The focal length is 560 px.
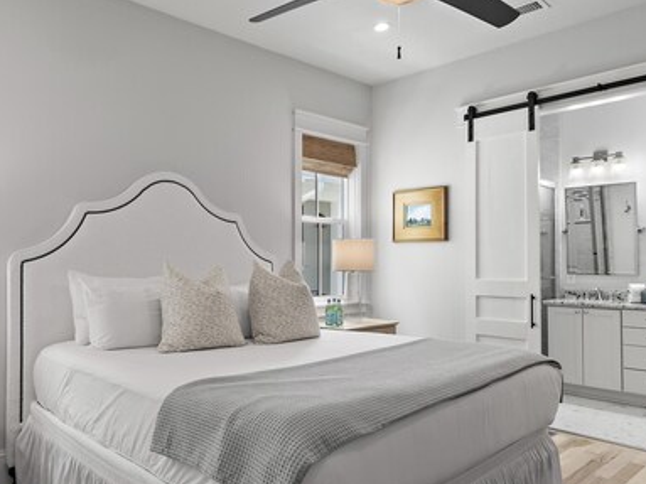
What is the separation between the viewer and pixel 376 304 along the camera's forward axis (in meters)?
5.43

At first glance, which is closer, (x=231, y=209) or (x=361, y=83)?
(x=231, y=209)

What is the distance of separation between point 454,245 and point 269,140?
5.89 ft

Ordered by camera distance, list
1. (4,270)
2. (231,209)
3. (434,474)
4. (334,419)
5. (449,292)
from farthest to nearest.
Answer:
(449,292)
(231,209)
(4,270)
(434,474)
(334,419)

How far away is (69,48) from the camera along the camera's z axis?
10.5ft

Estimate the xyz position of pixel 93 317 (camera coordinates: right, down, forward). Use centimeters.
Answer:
(-119, 39, 276)

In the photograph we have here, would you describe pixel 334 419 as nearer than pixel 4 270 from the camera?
Yes

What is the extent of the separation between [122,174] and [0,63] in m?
0.91

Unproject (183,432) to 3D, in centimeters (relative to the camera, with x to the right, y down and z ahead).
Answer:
(-44, 60, 169)

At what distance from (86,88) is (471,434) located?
279 cm

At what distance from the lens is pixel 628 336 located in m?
5.25

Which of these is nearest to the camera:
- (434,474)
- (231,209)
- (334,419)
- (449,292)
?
(334,419)

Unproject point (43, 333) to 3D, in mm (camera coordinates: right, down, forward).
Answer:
(-1529, 496, 2869)

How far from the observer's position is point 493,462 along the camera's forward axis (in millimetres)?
2305

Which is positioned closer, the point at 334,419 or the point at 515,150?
the point at 334,419

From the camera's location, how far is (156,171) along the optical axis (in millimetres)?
3644

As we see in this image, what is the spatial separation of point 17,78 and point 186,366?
1921mm

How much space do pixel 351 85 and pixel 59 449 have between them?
13.3 feet

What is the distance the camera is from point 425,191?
510 centimetres

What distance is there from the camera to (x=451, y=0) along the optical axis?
102 inches

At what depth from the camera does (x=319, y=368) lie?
2265 mm

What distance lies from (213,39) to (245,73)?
0.36 metres

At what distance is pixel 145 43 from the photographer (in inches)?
142
